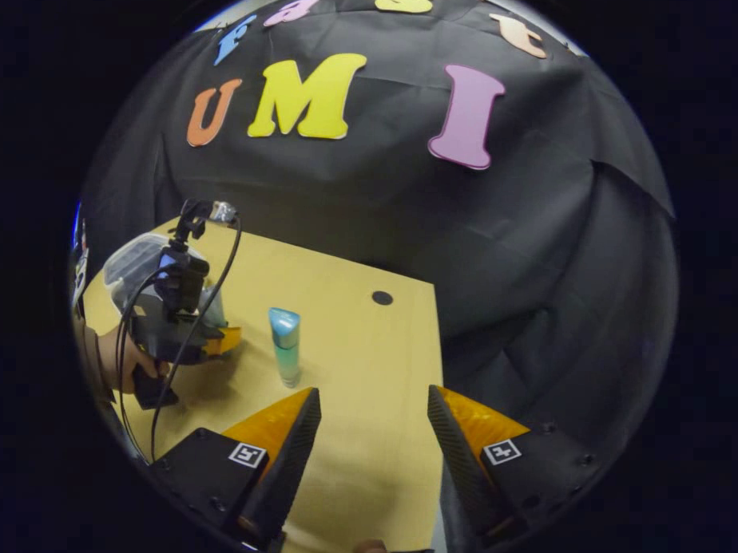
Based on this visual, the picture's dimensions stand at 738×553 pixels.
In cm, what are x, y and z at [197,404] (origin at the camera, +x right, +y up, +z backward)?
(-26.2, -21.1, -28.4)

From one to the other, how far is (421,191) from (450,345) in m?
0.653

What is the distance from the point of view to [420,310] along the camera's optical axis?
64.0 centimetres

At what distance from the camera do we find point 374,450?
0.975ft

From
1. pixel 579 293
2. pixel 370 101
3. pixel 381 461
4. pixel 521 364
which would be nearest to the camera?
pixel 381 461

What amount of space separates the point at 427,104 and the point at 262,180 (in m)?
0.523

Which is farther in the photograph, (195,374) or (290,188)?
(290,188)

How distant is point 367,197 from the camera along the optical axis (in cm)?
66.9

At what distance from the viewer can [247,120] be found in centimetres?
60.5

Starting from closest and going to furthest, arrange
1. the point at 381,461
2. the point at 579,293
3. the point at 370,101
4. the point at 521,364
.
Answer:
the point at 381,461, the point at 370,101, the point at 579,293, the point at 521,364

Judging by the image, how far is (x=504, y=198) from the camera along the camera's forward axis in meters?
0.620

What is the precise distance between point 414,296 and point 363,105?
0.591 metres

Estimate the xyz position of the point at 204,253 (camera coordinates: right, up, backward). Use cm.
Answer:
(-48.5, 9.0, -66.3)

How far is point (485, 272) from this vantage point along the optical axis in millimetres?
747

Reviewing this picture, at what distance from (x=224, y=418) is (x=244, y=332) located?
0.201 m

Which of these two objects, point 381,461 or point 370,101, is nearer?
point 381,461

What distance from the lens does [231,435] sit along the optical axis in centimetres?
7.6

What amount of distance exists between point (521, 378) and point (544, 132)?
3.240ft

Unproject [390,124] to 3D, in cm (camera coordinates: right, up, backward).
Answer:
(5.1, 42.8, -54.0)

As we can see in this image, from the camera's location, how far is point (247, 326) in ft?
1.507

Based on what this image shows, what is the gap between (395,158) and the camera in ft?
1.937

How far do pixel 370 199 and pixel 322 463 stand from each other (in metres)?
0.665

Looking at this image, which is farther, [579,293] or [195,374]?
[579,293]
